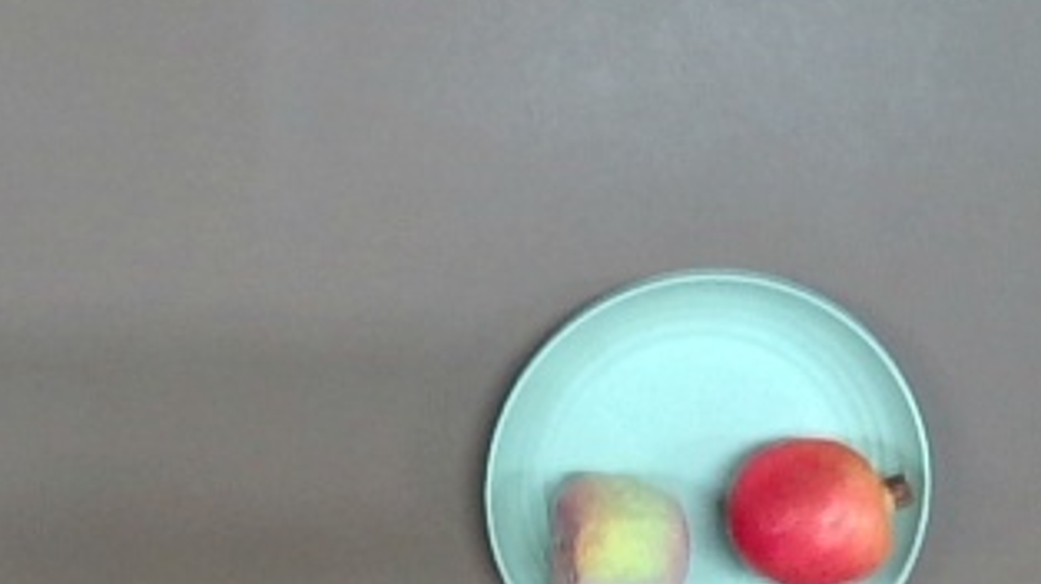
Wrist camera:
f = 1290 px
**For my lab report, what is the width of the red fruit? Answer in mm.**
78 mm

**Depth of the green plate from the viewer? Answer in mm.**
656 mm

